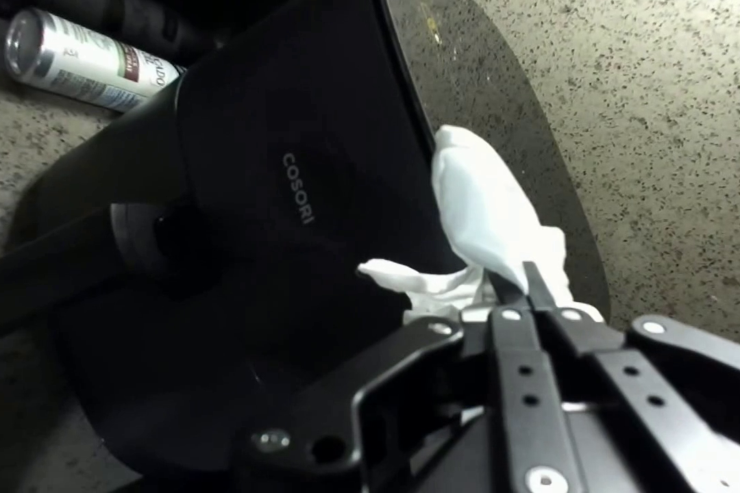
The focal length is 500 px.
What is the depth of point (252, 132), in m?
0.25
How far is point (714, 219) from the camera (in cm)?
40.1
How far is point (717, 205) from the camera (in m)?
0.40
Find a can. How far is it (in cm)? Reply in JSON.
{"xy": [66, 59], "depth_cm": 35.3}
